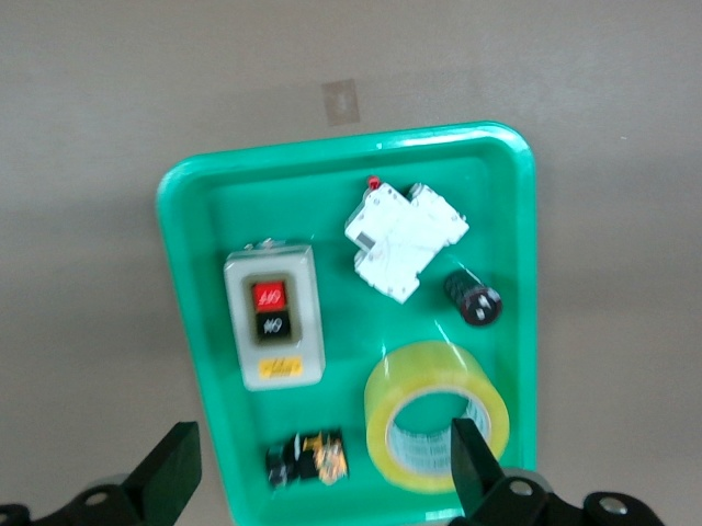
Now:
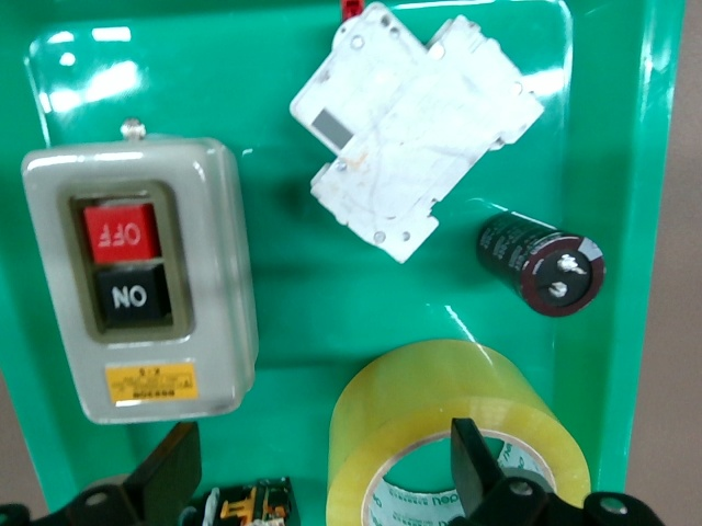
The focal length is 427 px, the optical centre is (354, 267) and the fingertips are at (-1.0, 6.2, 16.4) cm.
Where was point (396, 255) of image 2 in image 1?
[398, 300]
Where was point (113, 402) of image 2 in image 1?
[260, 379]
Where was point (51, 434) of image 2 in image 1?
[217, 400]
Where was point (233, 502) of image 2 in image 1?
[310, 438]
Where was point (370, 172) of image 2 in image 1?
[384, 259]
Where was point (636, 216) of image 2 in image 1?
[524, 273]
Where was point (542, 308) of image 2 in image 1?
[474, 325]
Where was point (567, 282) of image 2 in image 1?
[484, 312]
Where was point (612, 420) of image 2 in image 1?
[522, 384]
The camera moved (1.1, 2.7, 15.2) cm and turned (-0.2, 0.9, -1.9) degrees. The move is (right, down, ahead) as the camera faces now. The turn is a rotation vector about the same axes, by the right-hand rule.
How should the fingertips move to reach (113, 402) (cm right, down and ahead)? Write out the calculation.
In image 1: (260, 379)
Lens distortion: small
Without the rotation = (260, 379) rotated by (0.2, -0.9, 1.9) degrees = (249, 375)
Disparity in x = 249 − 113 = 136 px
Pixels from centre = 249 − 354 = -105 px
Depth = (focal length × move right − pixels from centre × move ahead) / disparity = (427 × 1.1 − (-105) × 15.2) / 136 = (469.7 − (-1596)) / 136 = 2065.7 / 136 = 15.2 cm
Right of the camera ≈ -8.7 cm
Down from the camera ≈ 4.9 cm
From the fingertips = (right, down, depth) − fingertips = (-8.7, 4.9, 15.2) − (-1.0, 6.2, 16.4) = (-7.7, -1.3, -1.2) cm
Between the fingers? no
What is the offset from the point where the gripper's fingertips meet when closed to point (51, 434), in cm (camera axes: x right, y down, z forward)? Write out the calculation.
In image 1: (217, 400)
Lens distortion: small
Without the rotation = (217, 400) rotated by (0.2, -0.9, 1.9) degrees = (205, 394)
Disparity in x = 205 − 51 = 154 px
Pixels from centre = 205 − 354 = -149 px
Depth = (focal length × move right − pixels from centre × move ahead) / disparity = (427 × 1.1 − (-149) × 15.2) / 154 = (469.7 − (-2264.8)) / 154 = 2734.5 / 154 = 17.8 cm
Right of the camera ≈ -12.8 cm
Down from the camera ≈ 7.0 cm
From the fingertips = (right, down, depth) − fingertips = (-12.8, 7.0, 17.8) − (-1.0, 6.2, 16.4) = (-11.8, 0.8, 1.4) cm
Between the fingers? no
